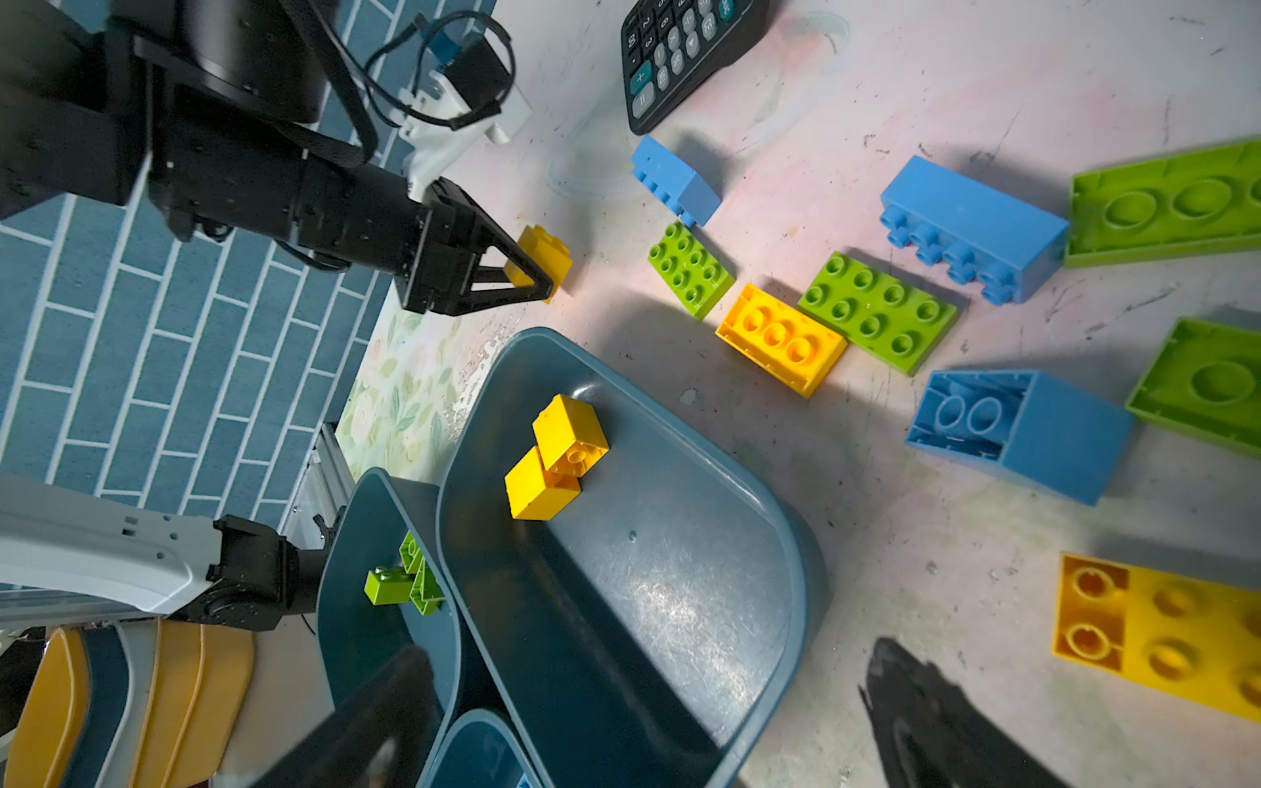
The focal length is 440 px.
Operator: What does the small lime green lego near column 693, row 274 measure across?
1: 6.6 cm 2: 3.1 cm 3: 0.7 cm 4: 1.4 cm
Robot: 2: 3.1 cm
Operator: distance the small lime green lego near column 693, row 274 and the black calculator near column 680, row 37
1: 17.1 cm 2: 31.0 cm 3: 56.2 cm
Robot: 1: 17.1 cm
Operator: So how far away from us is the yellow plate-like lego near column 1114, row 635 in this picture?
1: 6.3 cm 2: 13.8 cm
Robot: 2: 13.8 cm
